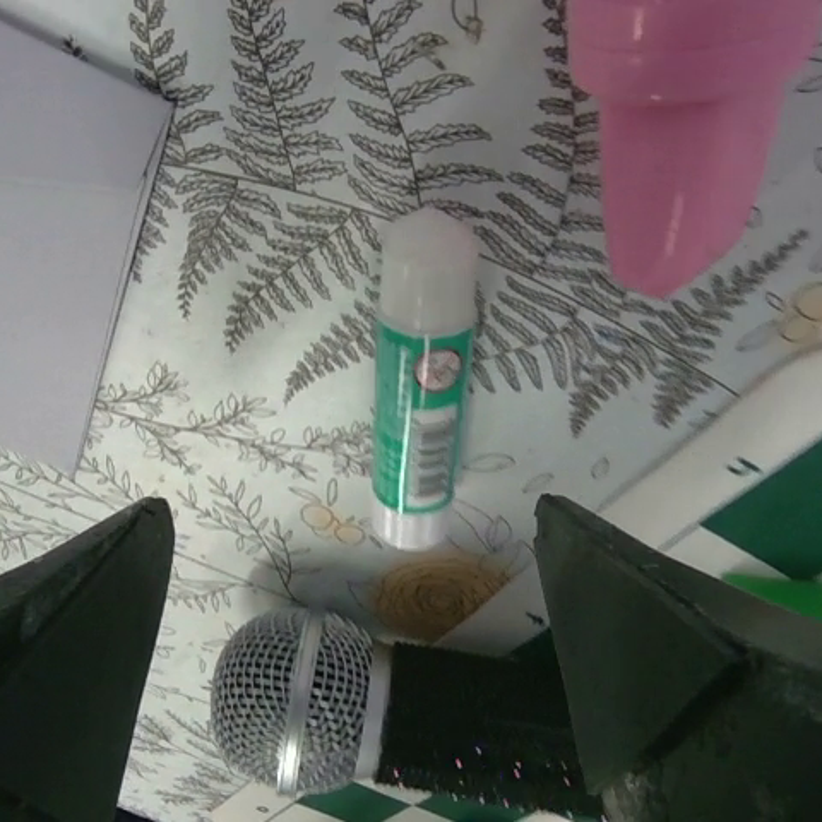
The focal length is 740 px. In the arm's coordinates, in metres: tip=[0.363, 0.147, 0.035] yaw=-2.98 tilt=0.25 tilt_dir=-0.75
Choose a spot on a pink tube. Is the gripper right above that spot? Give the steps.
Pink tube: pixel (684, 64)
Going straight down, the gripper lands at: (369, 435)
Offset right in the image: about 0.042 m
Offset up in the image: about 0.084 m
Image right, in the arm's axes = (cos(yaw), sin(yaw)) = (cos(-2.98), sin(-2.98)) = (-0.987, -0.161)
Image up, in the arm's axes = (-sin(yaw), cos(yaw)) = (0.161, -0.987)
Move = offset right * image right + offset up * image up = 0.042 * (-0.987, -0.161) + 0.084 * (0.161, -0.987) = (-0.028, -0.090) m
New position = tip + move = (0.363, 0.147) + (-0.028, -0.090) = (0.335, 0.057) m
Length of the move = sqrt((-0.028)^2 + (-0.090)^2) = 0.094 m
Lined up (within 0.02 m)? 0.094 >= 0.02, so no
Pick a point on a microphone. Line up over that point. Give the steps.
Microphone: pixel (341, 709)
Going straight down, the gripper lands at: (369, 435)
Offset right in the image: about -0.003 m
Offset up in the image: about -0.069 m
Image right, in the arm's axes = (cos(yaw), sin(yaw)) = (cos(-2.98), sin(-2.98)) = (-0.987, -0.161)
Image up, in the arm's axes = (-sin(yaw), cos(yaw)) = (0.161, -0.987)
Move = offset right * image right + offset up * image up = -0.003 * (-0.987, -0.161) + (-0.069) * (0.161, -0.987) = (-0.008, 0.069) m
New position = tip + move = (0.363, 0.147) + (-0.008, 0.069) = (0.355, 0.216) m
Length of the move = sqrt((-0.008)^2 + 0.069^2) = 0.069 m
Lined up before moving (within 0.02 m)? 0.069 >= 0.02, so no
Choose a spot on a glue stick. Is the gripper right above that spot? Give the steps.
Glue stick: pixel (432, 247)
Going straight down, the gripper lands at: (369, 435)
Offset right in the image: about 0.012 m
Offset up in the image: about 0.046 m
Image right, in the arm's axes = (cos(yaw), sin(yaw)) = (cos(-2.98), sin(-2.98)) = (-0.987, -0.161)
Image up, in the arm's axes = (-sin(yaw), cos(yaw)) = (0.161, -0.987)
Move = offset right * image right + offset up * image up = 0.012 * (-0.987, -0.161) + 0.046 * (0.161, -0.987) = (-0.004, -0.047) m
New position = tip + move = (0.363, 0.147) + (-0.004, -0.047) = (0.359, 0.100) m
Length of the move = sqrt((-0.004)^2 + (-0.047)^2) = 0.047 m
Lined up (within 0.02 m)? 0.047 >= 0.02, so no
